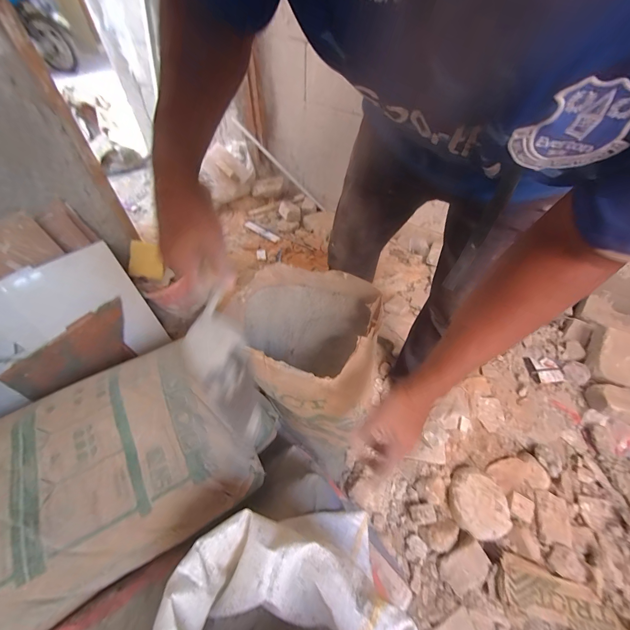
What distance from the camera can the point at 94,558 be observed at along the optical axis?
16.82 inches

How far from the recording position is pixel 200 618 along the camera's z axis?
34.2cm

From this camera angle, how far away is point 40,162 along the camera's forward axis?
0.769 meters

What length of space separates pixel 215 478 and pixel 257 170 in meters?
1.450

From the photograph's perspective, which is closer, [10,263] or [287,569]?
[287,569]

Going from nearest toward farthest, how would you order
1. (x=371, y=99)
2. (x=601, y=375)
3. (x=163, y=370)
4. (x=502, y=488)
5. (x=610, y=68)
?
(x=610, y=68)
(x=371, y=99)
(x=163, y=370)
(x=502, y=488)
(x=601, y=375)

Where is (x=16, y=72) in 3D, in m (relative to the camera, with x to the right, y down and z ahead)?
(-0.679, -0.553, 0.667)

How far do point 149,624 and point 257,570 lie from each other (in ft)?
0.833

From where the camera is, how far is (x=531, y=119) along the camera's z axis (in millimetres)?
200

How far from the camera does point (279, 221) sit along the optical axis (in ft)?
4.960

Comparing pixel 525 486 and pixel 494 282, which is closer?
pixel 494 282

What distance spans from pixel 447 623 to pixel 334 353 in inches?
25.06

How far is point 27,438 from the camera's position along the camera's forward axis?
507 millimetres

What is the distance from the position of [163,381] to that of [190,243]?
0.384 meters

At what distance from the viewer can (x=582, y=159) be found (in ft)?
0.726

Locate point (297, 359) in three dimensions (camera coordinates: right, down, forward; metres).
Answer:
(-0.039, 0.096, 0.639)

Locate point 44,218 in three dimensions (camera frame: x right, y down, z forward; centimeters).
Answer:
(-74.6, -26.6, 80.7)

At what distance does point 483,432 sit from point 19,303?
52.52 inches

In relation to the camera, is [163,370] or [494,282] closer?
[494,282]

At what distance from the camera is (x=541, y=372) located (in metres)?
1.028

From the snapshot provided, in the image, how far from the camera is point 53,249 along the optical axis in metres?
0.830

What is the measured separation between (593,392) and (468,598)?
0.759 metres

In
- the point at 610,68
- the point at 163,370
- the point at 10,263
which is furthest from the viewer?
the point at 10,263
